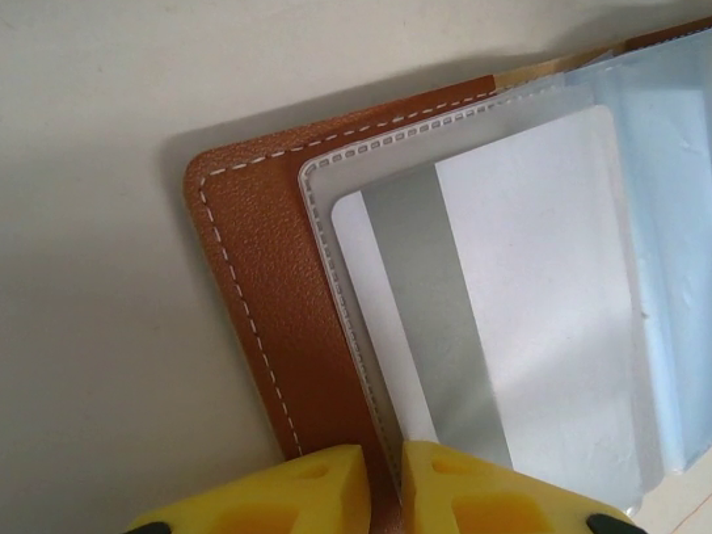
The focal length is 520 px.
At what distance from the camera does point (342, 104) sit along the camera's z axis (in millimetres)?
88

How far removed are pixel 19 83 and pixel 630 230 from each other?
116 mm

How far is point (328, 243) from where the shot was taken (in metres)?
0.084

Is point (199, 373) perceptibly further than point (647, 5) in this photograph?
No

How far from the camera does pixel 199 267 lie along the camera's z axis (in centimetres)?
8.1

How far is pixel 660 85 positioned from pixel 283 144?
0.087 meters

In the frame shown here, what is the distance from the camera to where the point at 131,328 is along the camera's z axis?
7.7 centimetres

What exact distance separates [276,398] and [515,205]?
56 millimetres

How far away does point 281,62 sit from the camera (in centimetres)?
8.3

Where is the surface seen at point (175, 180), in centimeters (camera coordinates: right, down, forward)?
(-2.7, -1.3, 7.8)

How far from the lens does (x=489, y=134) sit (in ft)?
0.308

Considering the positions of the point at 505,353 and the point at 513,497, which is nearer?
the point at 513,497

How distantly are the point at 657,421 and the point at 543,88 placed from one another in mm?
89

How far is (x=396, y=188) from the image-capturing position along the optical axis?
8.8 centimetres

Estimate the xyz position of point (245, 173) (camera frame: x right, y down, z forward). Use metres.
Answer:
(-0.017, -0.014, 0.079)

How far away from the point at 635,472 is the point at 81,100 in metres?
0.143

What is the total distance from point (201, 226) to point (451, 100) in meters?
0.049

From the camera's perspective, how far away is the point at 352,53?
0.290ft

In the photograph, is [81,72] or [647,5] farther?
[647,5]

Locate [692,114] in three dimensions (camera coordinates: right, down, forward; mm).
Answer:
(79, -36, 118)

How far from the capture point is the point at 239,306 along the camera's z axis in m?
0.080
